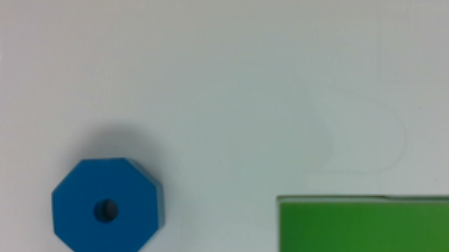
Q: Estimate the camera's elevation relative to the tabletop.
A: roughly 0.377 m
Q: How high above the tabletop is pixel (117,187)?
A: roughly 0.027 m
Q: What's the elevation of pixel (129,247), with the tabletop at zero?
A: roughly 0.028 m
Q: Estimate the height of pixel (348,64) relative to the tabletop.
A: roughly 0.000 m
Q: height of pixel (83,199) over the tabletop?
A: roughly 0.027 m
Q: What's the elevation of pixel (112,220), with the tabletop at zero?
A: roughly 0.027 m
